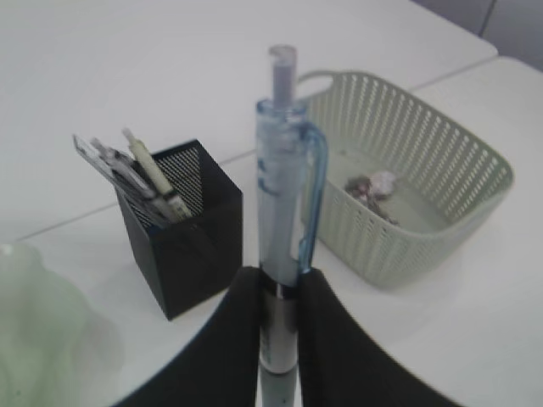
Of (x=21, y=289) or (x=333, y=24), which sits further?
(x=333, y=24)

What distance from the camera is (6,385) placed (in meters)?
0.296

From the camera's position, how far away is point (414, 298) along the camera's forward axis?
368 millimetres

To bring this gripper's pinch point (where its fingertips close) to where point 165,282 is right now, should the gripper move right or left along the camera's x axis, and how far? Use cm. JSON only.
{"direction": "left", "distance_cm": 8.1}

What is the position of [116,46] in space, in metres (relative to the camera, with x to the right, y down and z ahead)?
(-0.238, -0.219, 0.641)

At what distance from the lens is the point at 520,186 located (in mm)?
479

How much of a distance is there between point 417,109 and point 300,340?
36.5 centimetres

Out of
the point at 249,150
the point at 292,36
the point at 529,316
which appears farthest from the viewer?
the point at 292,36

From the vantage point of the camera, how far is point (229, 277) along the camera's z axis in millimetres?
356

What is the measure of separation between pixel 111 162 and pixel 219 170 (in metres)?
0.075

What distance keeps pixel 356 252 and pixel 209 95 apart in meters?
0.322

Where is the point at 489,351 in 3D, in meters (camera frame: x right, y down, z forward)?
(0.175, 0.130, 0.339)

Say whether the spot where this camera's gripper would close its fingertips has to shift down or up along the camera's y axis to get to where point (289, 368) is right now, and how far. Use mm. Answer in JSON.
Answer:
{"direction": "down", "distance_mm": 24}

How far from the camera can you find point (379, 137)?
0.473m

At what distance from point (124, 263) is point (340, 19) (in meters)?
0.599

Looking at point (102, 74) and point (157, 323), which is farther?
point (102, 74)

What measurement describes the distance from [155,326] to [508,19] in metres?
0.839

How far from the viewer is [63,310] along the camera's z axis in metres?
0.295

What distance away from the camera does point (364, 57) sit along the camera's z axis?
2.193ft

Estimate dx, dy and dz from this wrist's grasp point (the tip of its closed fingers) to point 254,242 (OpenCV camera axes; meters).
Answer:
(-0.019, 0.018, 0.280)

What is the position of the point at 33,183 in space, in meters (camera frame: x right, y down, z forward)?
(-0.246, -0.007, 0.434)

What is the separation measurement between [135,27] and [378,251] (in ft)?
1.867

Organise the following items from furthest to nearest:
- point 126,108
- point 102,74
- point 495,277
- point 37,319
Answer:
point 102,74 > point 126,108 > point 495,277 > point 37,319

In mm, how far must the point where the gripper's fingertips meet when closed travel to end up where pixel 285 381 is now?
33

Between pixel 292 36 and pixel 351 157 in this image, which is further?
pixel 292 36

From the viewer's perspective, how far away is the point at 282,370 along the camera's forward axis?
0.131 m

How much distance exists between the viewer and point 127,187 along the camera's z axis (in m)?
0.301
